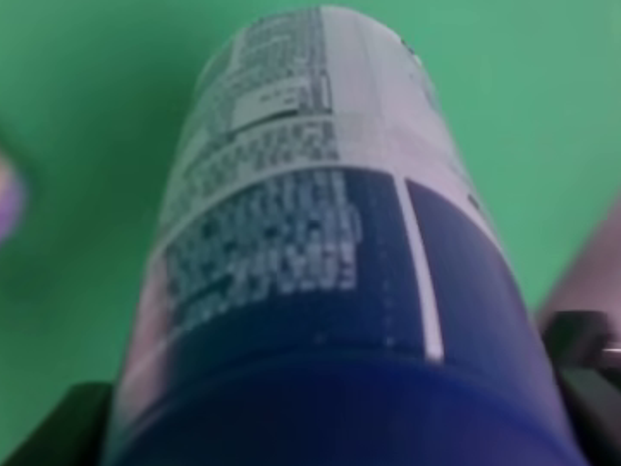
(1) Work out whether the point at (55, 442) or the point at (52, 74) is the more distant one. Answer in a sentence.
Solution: Of the point at (55, 442) and the point at (52, 74), the camera is farther from the point at (52, 74).
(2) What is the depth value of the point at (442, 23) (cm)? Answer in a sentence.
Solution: The distance from the camera to the point at (442, 23) is 48.6 cm.
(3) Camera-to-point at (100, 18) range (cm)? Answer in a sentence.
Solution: The point at (100, 18) lies at roughly 38.8 cm from the camera.
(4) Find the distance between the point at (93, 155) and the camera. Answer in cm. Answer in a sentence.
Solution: Relative to the camera, the point at (93, 155) sits at a depth of 39.2 cm.
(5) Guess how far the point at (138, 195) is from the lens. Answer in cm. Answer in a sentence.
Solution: The camera sees the point at (138, 195) at a depth of 40.5 cm.
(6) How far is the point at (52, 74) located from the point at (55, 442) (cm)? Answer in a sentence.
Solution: The distance separating the point at (52, 74) and the point at (55, 442) is roughly 30.2 cm.
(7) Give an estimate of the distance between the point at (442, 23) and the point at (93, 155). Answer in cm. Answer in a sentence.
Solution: Measured point to point, the point at (442, 23) and the point at (93, 155) are 18.5 cm apart.
